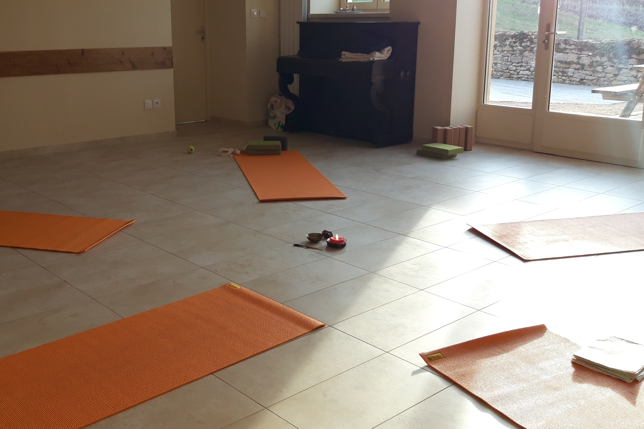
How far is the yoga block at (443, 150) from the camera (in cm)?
629.2
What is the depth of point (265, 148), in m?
6.413
